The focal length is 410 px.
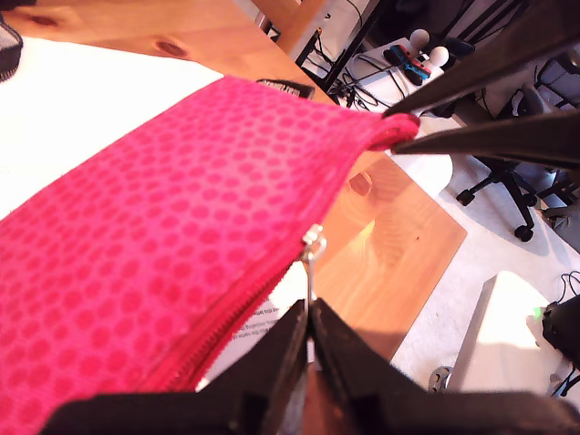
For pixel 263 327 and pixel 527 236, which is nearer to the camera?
pixel 263 327

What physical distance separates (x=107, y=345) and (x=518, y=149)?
0.134m

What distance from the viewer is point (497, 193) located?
284.9cm

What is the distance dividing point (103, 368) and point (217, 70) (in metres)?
0.376

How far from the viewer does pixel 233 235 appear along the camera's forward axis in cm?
12.0

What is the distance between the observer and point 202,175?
140 millimetres

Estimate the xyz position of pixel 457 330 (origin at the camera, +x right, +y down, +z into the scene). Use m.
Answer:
(0.731, 0.494, 1.794)

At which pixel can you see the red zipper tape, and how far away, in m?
(224, 332), 0.114 m

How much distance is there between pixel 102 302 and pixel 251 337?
0.167 m

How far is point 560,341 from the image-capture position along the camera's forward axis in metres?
0.387

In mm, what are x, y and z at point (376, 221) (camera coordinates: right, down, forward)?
(87, 4, 416)

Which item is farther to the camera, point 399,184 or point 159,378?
point 399,184

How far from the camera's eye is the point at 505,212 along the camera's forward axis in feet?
8.951

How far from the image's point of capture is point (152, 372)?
0.103 m

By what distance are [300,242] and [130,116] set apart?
0.869 feet

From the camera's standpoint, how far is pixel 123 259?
0.402ft

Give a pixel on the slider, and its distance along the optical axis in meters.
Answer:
(314, 241), 0.124 meters

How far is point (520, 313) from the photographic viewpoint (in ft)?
1.337

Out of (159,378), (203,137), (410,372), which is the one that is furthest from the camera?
(410,372)
